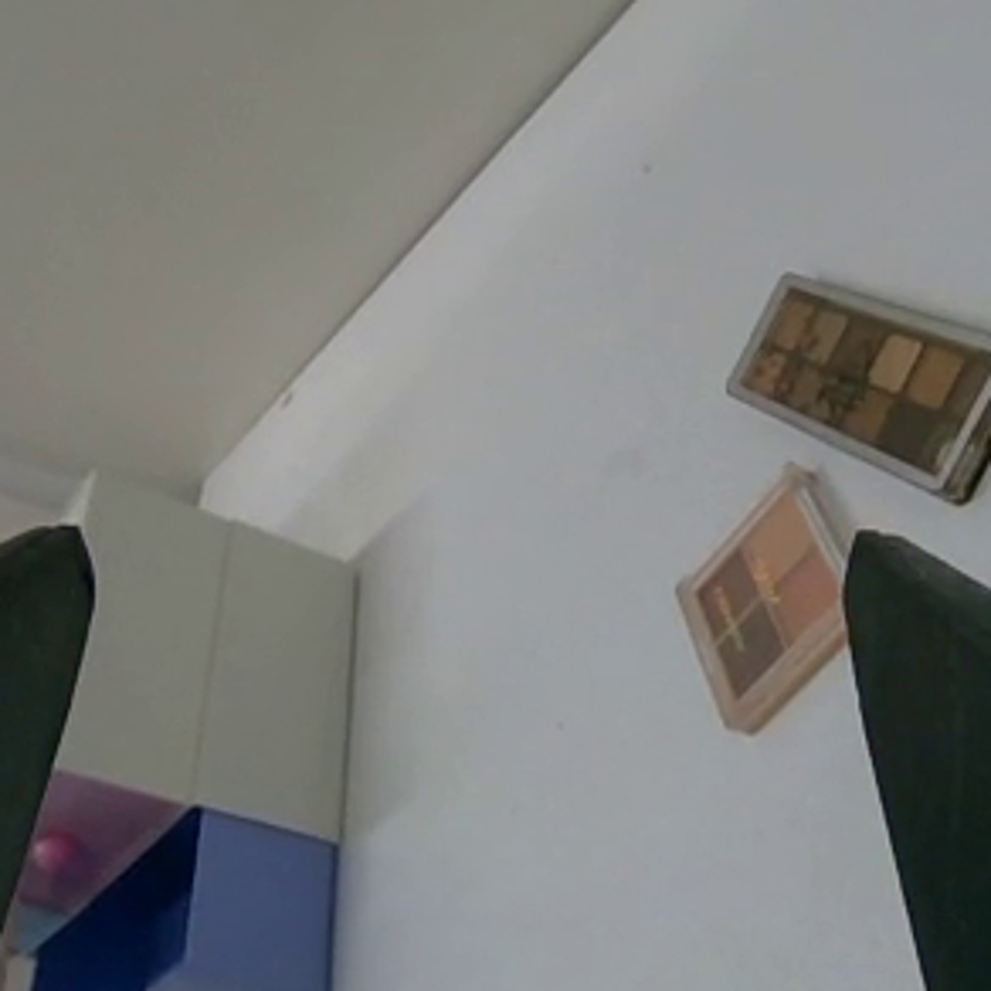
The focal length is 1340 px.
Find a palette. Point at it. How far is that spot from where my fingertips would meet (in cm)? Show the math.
Where the fingertips would meet: pixel (459, 566), depth ≈ 14.9 cm
Palette: pixel (914, 395), depth ≈ 42.9 cm
Ahead = object depth - fingertip depth = 42.9 - 14.9 = 28.0 cm
Right of the fingertips ≈ 13.5 cm
Down from the fingertips ≈ -1.9 cm
Total distance = √(ahead² + right² + down²) = √(28.0² + 13.5² + (-1.9)²) = 31.1 cm
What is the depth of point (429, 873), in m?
0.57
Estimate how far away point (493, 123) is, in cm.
84.0
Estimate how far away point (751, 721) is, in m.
0.44
